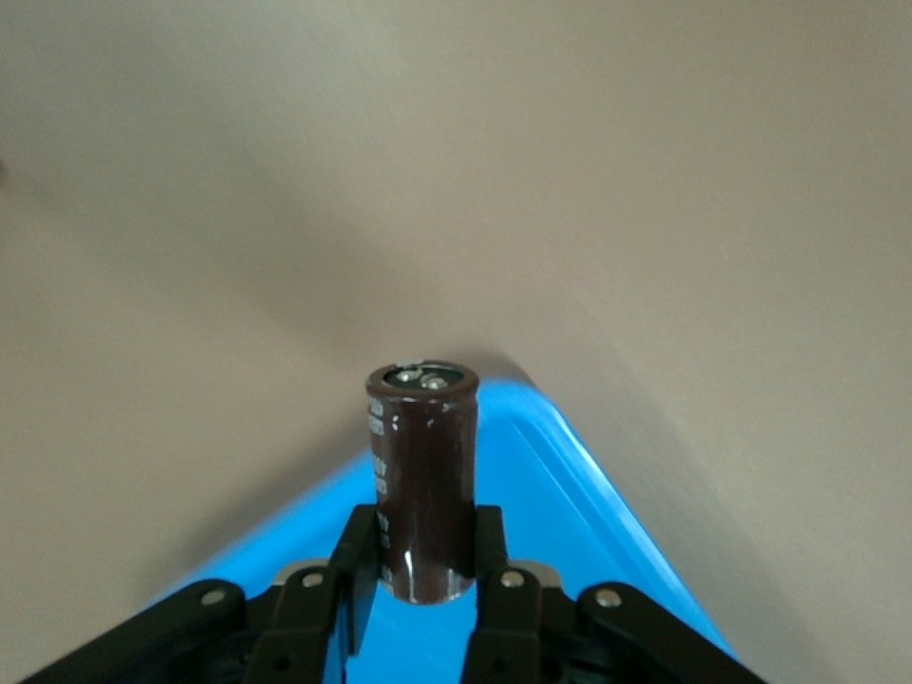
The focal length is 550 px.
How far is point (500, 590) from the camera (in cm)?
11.4
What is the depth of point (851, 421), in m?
0.29
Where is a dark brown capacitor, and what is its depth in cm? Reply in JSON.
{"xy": [422, 419], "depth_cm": 13.4}
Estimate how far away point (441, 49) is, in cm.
26.3
